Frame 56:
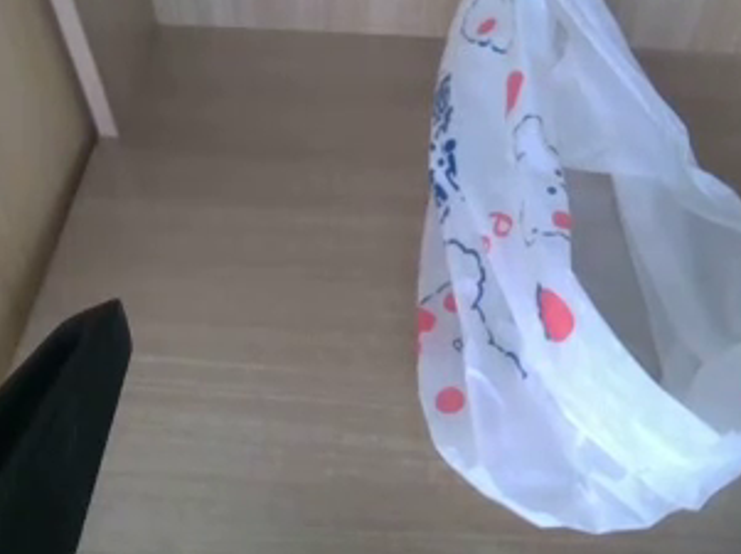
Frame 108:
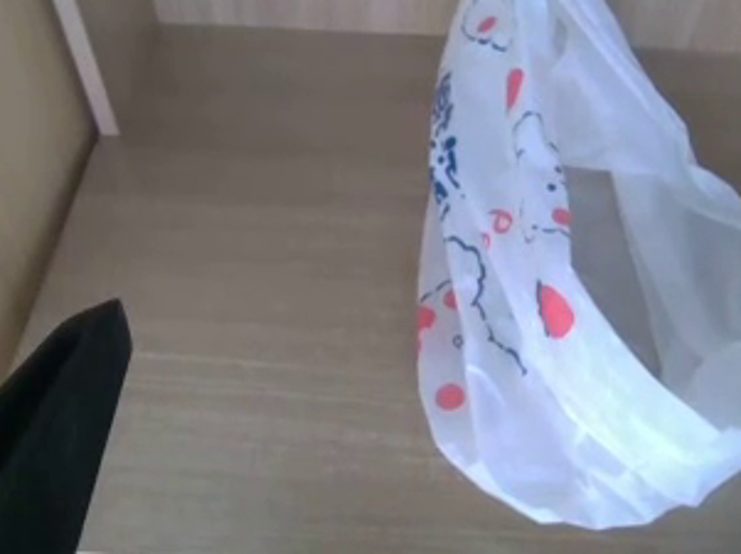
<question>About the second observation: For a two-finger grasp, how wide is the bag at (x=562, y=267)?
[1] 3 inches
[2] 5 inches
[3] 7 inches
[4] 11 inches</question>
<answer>[4]</answer>
